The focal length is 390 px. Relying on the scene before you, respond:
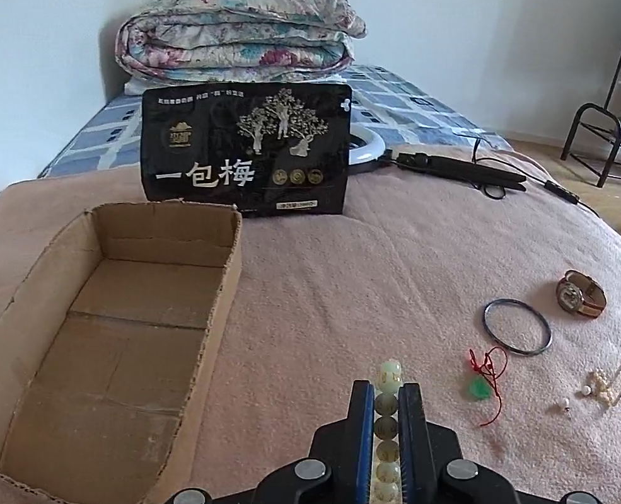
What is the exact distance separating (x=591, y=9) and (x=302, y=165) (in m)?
2.208

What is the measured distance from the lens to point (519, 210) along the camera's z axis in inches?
20.16

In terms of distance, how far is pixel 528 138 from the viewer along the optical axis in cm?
192.8

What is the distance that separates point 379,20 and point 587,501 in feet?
5.834

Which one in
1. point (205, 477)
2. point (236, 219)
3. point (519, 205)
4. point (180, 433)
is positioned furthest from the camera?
point (519, 205)

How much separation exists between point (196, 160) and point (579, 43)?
2.223 meters

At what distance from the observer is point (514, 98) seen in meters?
1.766

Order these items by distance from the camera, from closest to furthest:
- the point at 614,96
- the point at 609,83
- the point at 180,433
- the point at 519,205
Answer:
1. the point at 180,433
2. the point at 519,205
3. the point at 614,96
4. the point at 609,83

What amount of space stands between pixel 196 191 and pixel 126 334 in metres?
0.184

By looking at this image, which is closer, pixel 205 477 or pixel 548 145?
pixel 205 477

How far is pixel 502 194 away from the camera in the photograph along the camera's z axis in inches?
21.52

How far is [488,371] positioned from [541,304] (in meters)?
0.124

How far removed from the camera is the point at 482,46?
1574 mm

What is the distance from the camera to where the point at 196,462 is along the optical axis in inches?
8.42

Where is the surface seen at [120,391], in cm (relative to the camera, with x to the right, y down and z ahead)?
(-14.3, 9.5, 24.7)

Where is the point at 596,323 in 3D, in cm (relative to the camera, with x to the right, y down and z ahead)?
(29.5, 6.9, 32.0)

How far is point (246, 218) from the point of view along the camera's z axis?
0.448 m

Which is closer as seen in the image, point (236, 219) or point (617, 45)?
point (236, 219)

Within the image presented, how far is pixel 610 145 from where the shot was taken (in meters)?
1.848

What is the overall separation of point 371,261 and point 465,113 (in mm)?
1742

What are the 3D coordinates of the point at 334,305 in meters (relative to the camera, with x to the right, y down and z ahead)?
(0.020, 0.046, 0.333)

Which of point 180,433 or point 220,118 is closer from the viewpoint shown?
point 180,433

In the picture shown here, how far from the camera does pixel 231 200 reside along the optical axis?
1.409 ft
